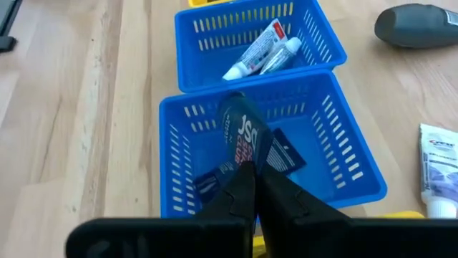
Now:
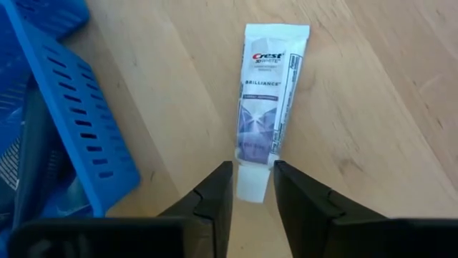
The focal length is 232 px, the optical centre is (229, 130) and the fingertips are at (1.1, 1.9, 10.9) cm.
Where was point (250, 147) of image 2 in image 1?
[448, 190]
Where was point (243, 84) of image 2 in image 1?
[427, 154]
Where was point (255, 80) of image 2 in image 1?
[437, 154]
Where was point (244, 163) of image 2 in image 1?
[439, 199]
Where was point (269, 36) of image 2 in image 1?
[440, 133]
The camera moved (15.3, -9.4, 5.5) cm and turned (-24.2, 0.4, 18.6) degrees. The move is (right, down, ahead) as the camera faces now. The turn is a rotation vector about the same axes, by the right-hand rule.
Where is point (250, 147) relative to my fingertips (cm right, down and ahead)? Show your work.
In image 1: (448, 190)
Lens distortion: small
Corrected for the turn = (448, 190) rotated by (24.2, -0.4, -18.6) degrees = (447, 16)
Shift in x = 447 - 250 = 197 px
Pixels from centre = 447 - 229 = 218 px
Depth = (focal length × move right - pixels from centre × move ahead) / shift = (232 × 15.3 - 218 × 5.5) / 197 = (3549.6 - 1199) / 197 = 2350.6 / 197 = 11.9 cm
Right of the camera = (x - centre x) × depth / focal length = (250 - 229) × 11.9 / 232 = 1.1 cm
Down from the camera = (y - centre y) × depth / focal length = (147 - 130) × 11.9 / 232 = 0.9 cm
Offset = (right, down, depth) - fingertips = (1.1, 0.9, 11.9) - (1.1, 1.9, 10.9) = (0.0, -1.0, 1.0) cm
Between the fingers? maybe
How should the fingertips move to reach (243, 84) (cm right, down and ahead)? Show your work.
In image 1: (427, 154)
Lens distortion: small
Corrected for the turn = (427, 154) rotated by (24.2, -0.4, -18.6) degrees = (426, -18)
Shift in x = 426 - 243 = 183 px
Pixels from centre = 426 - 229 = 197 px
Depth = (focal length × move right - pixels from centre × move ahead) / shift = (232 × 15.3 - 197 × 5.5) / 183 = (3549.6 - 1083.5) / 183 = 2466.1 / 183 = 13.5 cm
Right of the camera = (x - centre x) × depth / focal length = (243 - 229) × 13.5 / 232 = 0.8 cm
Down from the camera = (y - centre y) × depth / focal length = (84 - 130) × 13.5 / 232 = -2.7 cm
Offset = (right, down, depth) - fingertips = (0.8, -2.7, 13.5) - (1.1, 1.9, 10.9) = (-0.3, -4.6, 2.6) cm
Between the fingers? no
